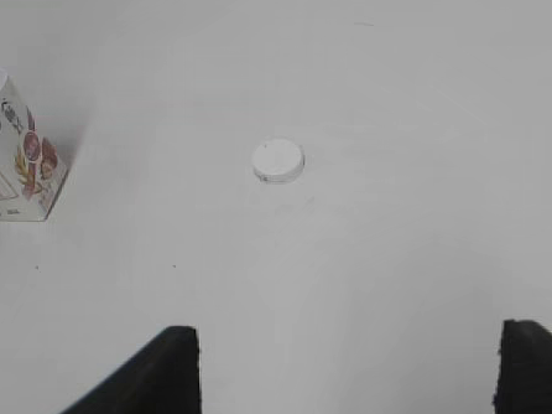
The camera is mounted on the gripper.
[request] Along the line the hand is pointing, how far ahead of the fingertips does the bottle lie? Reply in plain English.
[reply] Roughly 274 millimetres.
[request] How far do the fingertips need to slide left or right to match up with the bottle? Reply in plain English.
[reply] Close to 208 millimetres to the left.
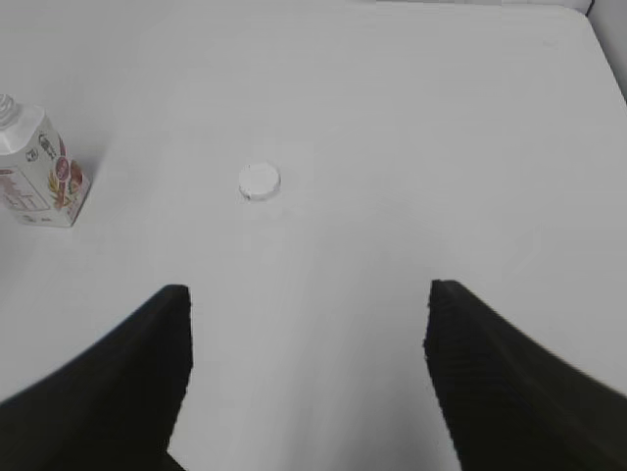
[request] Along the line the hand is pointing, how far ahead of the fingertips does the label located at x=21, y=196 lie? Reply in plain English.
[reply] Roughly 259 millimetres.
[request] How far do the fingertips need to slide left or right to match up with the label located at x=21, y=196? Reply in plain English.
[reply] Close to 223 millimetres to the left.
